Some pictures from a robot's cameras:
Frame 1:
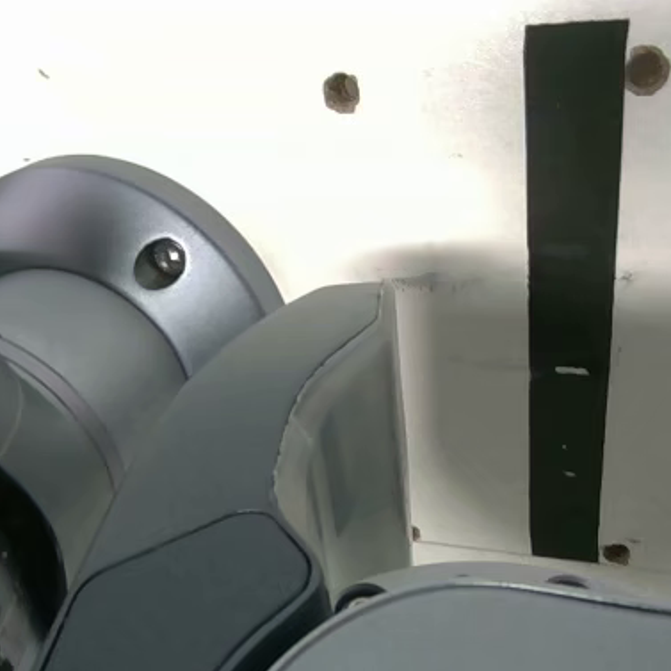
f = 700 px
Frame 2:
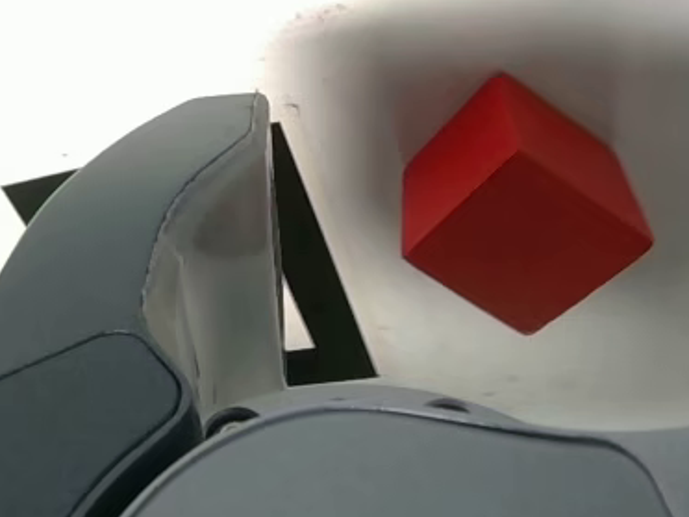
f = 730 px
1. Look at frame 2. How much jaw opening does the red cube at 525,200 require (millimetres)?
54 mm
